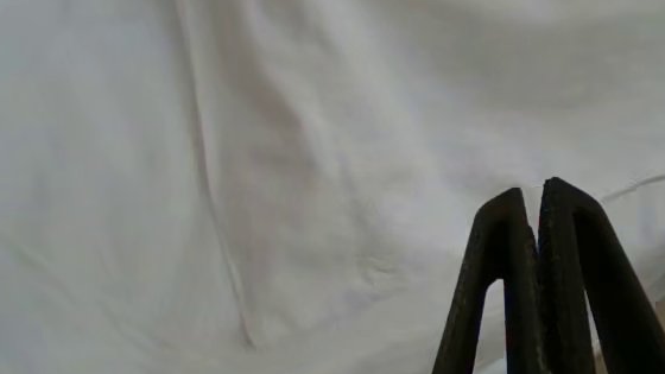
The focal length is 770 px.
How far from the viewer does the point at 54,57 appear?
0.928ft

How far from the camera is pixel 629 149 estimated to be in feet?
1.112

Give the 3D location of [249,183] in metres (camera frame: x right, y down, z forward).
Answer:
(-0.027, -0.001, 0.282)

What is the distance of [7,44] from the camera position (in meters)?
0.279

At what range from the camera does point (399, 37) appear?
0.295 m

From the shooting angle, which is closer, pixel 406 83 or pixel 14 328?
pixel 14 328

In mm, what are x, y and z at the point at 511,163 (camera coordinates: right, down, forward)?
(76, -10, 322)

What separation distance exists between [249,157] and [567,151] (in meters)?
0.139

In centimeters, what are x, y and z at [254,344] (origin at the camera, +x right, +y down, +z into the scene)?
(-2.7, 5.8, 28.7)

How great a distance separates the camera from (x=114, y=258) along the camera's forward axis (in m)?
0.270

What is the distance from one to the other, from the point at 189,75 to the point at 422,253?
0.108 meters

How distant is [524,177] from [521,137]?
1.7 cm

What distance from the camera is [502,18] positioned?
30.2 cm

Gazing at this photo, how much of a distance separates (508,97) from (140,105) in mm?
142

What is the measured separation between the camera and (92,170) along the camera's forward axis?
0.899 ft

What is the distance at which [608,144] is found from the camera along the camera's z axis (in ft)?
1.099

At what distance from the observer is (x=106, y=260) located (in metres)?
0.269

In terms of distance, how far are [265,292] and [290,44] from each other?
3.46 inches

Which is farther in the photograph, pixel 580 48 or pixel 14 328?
pixel 580 48

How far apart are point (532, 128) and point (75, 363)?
0.641 ft
